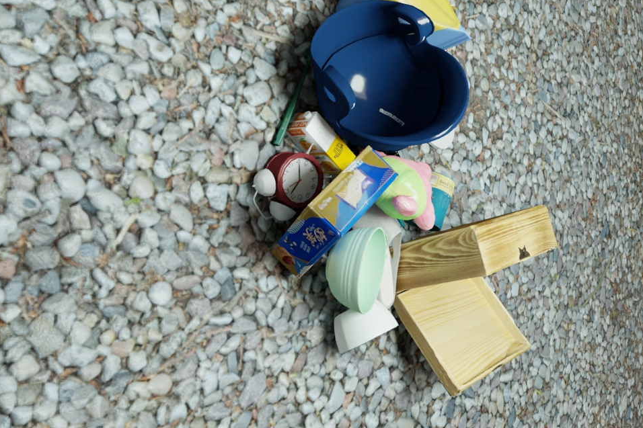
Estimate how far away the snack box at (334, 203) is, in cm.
98.5
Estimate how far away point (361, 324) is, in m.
1.08
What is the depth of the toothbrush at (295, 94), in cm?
104.3
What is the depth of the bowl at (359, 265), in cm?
105.3
